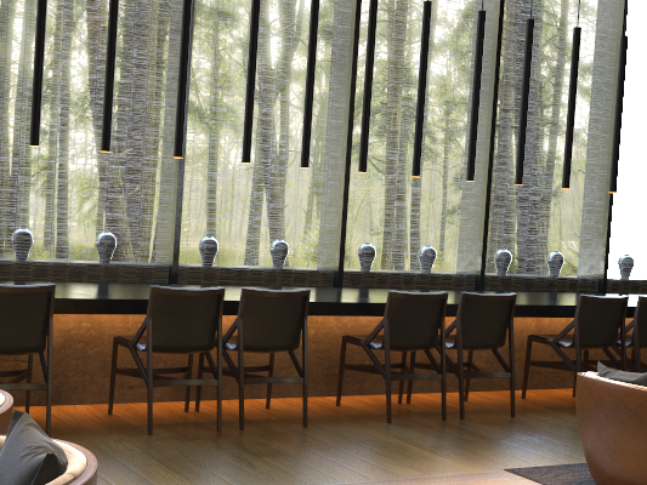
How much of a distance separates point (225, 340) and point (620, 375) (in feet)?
7.61

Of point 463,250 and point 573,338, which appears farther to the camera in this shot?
point 463,250

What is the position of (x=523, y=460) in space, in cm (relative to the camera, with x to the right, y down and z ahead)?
(110, 120, 603)

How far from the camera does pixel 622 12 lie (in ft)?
34.2

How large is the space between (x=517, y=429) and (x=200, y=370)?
79.8 inches

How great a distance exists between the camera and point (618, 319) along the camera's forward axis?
7894mm

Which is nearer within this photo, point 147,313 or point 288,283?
point 147,313

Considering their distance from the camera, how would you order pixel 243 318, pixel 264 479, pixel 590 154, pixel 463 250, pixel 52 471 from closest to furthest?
pixel 52 471 < pixel 264 479 < pixel 243 318 < pixel 463 250 < pixel 590 154

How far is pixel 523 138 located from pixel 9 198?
14.2 m

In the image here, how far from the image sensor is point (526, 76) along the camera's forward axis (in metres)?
8.31

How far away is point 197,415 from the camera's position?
21.5 feet

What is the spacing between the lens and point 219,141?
22.6 metres

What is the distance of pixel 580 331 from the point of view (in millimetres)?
7725

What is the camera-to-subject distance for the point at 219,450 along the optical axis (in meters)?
5.68

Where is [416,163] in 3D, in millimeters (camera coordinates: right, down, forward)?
(668, -573, 7822)

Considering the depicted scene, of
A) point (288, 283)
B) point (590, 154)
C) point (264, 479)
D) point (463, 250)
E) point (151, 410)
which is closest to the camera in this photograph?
point (264, 479)

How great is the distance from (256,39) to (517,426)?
3.03 meters

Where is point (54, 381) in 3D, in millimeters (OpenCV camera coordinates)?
(-1649, 852, 6477)

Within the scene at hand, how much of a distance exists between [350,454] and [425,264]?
3916 millimetres

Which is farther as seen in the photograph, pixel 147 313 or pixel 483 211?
pixel 483 211

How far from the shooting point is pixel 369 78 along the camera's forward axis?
298 inches

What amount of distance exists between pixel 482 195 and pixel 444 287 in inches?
35.4

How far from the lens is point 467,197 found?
381 inches
